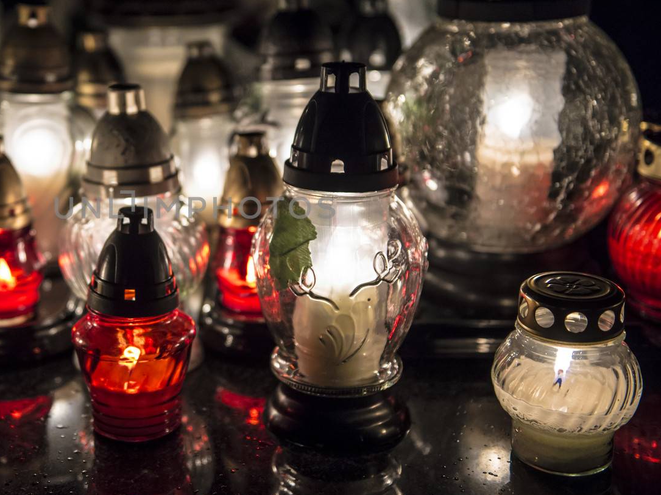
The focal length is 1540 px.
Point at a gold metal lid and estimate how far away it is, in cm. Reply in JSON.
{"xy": [249, 181], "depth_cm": 114.4}
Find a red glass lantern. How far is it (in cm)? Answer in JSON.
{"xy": [133, 334], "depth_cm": 103.2}
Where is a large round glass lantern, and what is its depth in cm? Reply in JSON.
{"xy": [514, 98], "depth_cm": 112.8}
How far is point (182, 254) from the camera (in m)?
1.15
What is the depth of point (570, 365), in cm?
98.9
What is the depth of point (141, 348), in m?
1.03
